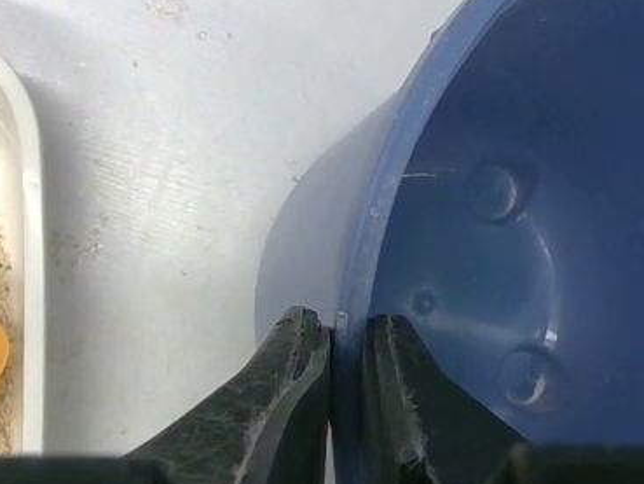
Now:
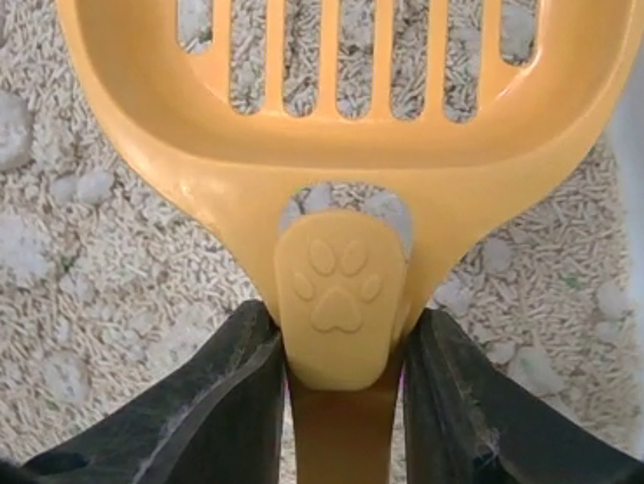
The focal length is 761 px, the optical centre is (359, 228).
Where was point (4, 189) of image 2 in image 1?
out of view
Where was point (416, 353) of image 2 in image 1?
on the gripper
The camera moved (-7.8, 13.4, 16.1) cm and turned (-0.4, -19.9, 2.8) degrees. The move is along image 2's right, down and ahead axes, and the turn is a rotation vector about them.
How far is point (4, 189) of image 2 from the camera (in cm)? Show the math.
Same point in image 1: out of view, so can't triangulate
Depth by eye ≈ 26.1 cm
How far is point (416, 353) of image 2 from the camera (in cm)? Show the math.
Same point in image 1: it moves with the camera, so can't triangulate
Depth by eye ≈ 12.5 cm
